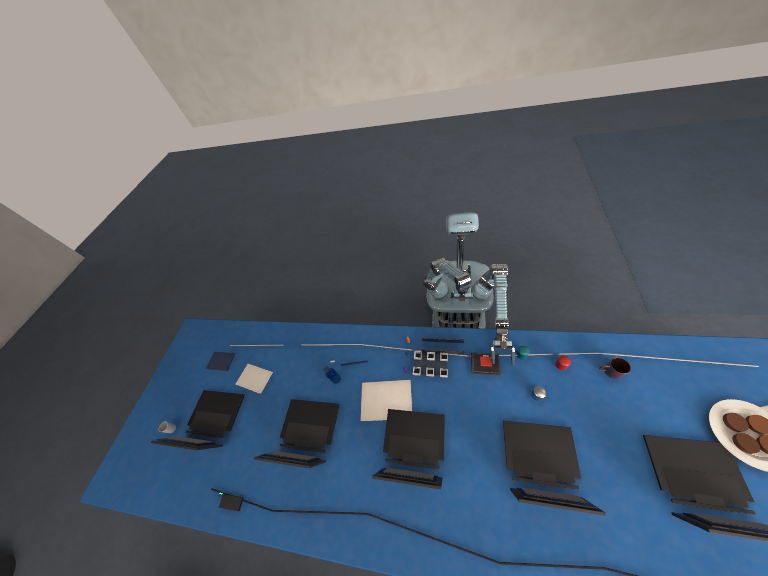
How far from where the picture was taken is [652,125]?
383.6 centimetres

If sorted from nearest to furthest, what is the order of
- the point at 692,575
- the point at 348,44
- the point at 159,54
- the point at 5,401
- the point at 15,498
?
the point at 692,575
the point at 15,498
the point at 5,401
the point at 348,44
the point at 159,54

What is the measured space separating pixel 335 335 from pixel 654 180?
3.91 m

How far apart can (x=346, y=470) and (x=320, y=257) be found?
2.50 m

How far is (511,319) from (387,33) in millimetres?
5303

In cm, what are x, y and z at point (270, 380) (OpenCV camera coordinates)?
(-75.5, 61.5, 194.2)

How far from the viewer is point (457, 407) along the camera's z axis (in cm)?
163.1

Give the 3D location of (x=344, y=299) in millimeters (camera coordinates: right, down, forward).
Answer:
(-425, 124, 3143)

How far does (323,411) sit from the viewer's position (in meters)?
1.74

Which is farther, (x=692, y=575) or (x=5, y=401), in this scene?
(x=5, y=401)

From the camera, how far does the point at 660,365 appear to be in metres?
1.56

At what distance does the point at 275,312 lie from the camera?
3219 mm

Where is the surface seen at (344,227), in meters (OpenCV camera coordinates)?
(-0.517, -0.792, 3.820)

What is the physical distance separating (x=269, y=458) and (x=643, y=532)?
169.2 centimetres

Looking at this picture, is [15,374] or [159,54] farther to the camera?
[159,54]

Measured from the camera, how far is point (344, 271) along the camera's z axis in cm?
337.6

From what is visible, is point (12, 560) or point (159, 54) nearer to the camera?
point (12, 560)

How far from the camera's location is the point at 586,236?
3.02 meters

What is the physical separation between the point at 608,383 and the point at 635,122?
4241 mm

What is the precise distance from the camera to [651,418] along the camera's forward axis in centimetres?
143.7

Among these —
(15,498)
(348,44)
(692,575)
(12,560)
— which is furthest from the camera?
(348,44)

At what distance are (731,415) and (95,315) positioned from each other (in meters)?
5.83

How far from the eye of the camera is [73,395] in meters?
3.09
